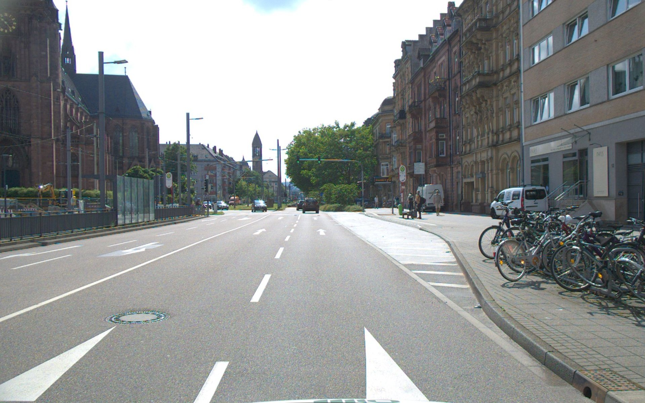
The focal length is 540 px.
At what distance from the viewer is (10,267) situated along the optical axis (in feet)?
43.2

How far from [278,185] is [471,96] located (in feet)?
138

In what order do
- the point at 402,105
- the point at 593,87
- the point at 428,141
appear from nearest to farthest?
the point at 593,87, the point at 428,141, the point at 402,105

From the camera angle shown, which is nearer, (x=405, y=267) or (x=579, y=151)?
(x=405, y=267)

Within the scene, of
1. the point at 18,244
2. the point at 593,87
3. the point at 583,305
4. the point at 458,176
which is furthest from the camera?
the point at 458,176

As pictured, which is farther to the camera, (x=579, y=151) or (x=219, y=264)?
(x=579, y=151)

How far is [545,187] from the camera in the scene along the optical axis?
1188 inches

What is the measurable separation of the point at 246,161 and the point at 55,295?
49.9 m

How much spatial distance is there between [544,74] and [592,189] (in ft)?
27.0

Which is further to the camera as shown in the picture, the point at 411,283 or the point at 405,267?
the point at 405,267

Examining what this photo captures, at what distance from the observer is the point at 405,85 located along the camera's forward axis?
73555mm

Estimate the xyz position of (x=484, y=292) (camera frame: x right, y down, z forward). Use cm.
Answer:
(237, 136, 820)

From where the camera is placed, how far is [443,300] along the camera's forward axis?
27.3ft

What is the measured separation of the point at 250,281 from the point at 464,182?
40.6m

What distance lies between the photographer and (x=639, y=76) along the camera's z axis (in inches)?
932

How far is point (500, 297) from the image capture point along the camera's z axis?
770 cm

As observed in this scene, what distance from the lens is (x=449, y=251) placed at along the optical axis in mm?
14649

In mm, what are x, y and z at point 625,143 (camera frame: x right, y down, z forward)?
(13470, -2353, 24547)

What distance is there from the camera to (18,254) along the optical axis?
16.8m

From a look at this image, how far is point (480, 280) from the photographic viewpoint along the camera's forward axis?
9294 millimetres

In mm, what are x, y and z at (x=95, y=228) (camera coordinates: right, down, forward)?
(-11389, 1393, 26587)

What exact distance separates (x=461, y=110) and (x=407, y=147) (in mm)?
25766

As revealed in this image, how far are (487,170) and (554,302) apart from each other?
115ft
